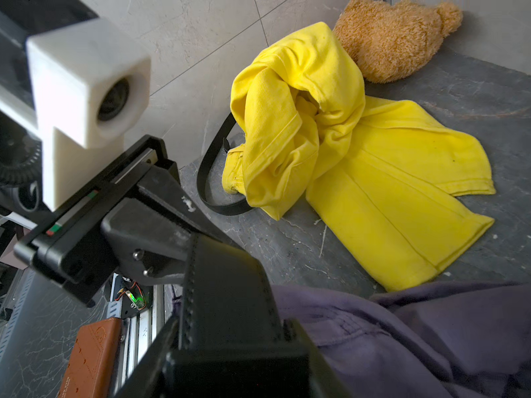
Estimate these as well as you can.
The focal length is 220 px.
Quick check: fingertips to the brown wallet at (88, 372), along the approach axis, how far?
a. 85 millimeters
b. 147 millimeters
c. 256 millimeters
b

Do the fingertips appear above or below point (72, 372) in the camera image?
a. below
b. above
b

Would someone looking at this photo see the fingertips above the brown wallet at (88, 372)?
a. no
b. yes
b

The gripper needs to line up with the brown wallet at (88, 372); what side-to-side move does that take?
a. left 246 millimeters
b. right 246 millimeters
a

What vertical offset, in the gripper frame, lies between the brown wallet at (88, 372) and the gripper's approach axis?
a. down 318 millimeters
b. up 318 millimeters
a

